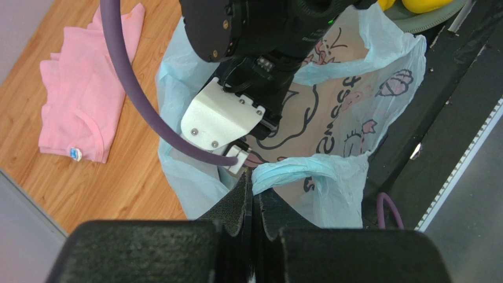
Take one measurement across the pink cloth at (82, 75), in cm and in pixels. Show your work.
Physical size ≈ 25.6 cm
Edge pixels: (81, 155), (83, 28)
Apparent size = √((83 − 81)² + (155 − 28)²) = 127 px
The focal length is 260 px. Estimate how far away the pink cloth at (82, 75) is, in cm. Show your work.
Depth = focal length × physical size / apparent size = 260 × 25.6 / 127 = 52.4 cm
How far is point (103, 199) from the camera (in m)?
0.488
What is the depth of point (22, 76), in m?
0.578
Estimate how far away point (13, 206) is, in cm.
56.1
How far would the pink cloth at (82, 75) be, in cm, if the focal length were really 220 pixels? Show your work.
Depth = focal length × physical size / apparent size = 220 × 25.6 / 127 = 44.3 cm
